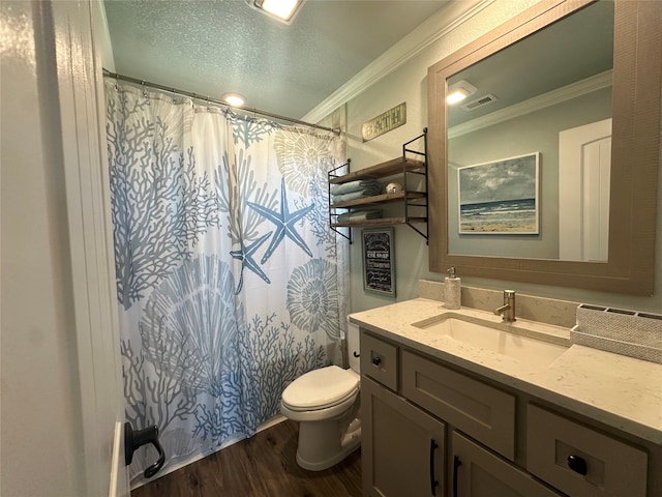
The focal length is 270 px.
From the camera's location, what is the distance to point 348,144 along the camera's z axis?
205 centimetres

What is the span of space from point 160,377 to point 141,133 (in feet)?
4.33

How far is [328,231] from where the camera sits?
2.10m

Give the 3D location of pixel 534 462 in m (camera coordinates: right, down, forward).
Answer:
(0.52, 0.55, 0.68)

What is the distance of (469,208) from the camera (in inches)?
51.6

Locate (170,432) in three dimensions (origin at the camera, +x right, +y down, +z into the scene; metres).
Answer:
(-0.92, 1.05, 1.52)

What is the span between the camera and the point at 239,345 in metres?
1.70

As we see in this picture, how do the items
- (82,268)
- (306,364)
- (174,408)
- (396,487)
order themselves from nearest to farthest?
1. (82,268)
2. (396,487)
3. (174,408)
4. (306,364)

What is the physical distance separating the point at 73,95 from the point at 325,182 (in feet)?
6.01

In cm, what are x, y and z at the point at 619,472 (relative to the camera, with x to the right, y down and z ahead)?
(62, 48, 57)

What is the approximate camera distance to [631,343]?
31.9 inches

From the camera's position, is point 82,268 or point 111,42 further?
point 111,42

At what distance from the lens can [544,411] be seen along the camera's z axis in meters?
0.67

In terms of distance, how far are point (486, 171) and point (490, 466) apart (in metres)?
1.13

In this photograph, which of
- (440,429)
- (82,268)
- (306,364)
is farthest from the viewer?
(306,364)

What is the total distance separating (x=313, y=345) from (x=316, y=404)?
62 cm

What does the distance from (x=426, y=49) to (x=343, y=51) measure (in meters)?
0.47

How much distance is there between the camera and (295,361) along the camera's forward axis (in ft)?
6.46

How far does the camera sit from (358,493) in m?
1.37

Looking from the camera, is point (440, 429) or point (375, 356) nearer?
point (440, 429)

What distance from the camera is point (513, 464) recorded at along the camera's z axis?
727 mm

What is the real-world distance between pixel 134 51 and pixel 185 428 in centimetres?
221
